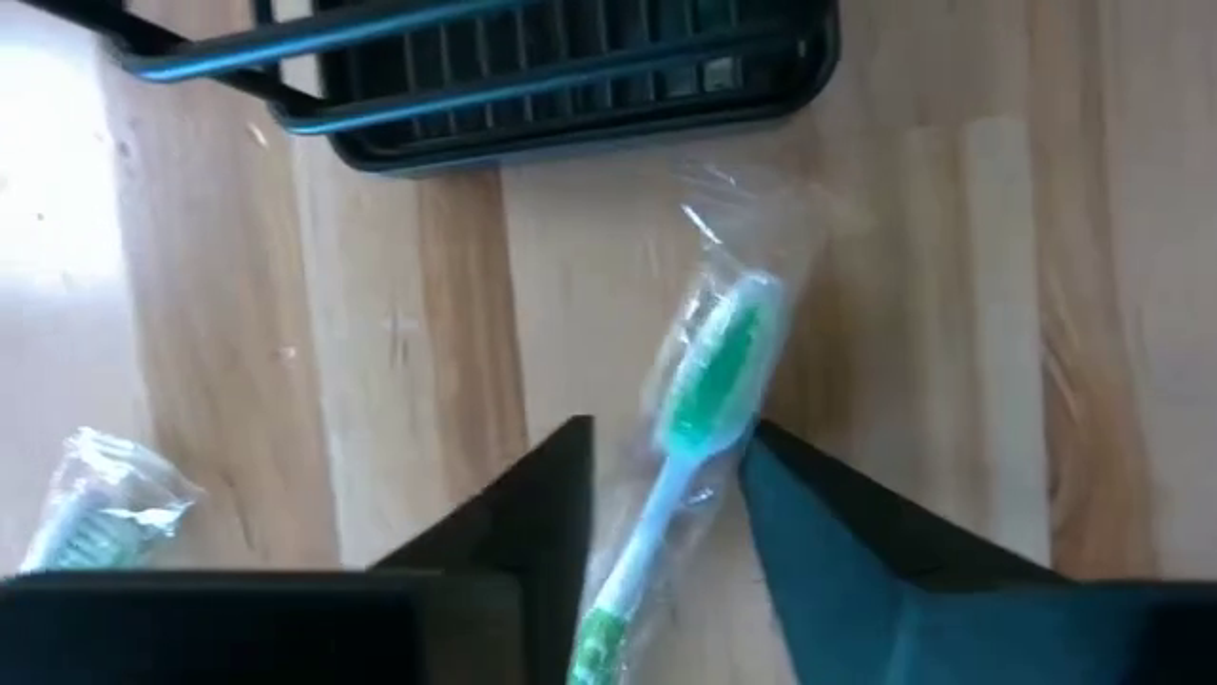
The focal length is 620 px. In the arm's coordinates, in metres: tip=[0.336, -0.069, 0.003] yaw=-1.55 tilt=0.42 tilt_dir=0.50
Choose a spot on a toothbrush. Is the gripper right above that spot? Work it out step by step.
Toothbrush: pixel (719, 377)
Where the gripper would land: (669, 455)
Error right in the image ≈ 0.009 m
Error up in the image ≈ 0.015 m
Image right, in the arm's axes = (cos(yaw), sin(yaw)) = (cos(-1.55), sin(-1.55)) = (0.021, -1.000)
Image up, in the arm's axes = (-sin(yaw), cos(yaw)) = (1.000, 0.021)
Move = error right × image right + error up × image up = 0.009 × (0.021, -1.000) + 0.015 × (1.000, 0.021) = (0.015, -0.009) m
New position = tip + move = (0.336, -0.069) + (0.015, -0.009) = (0.351, -0.078) m
Length of the move = √(0.015² + (-0.009)²) = 0.017 m
Lined up (within 0.02 m)? 0.017 < 0.02, so yes
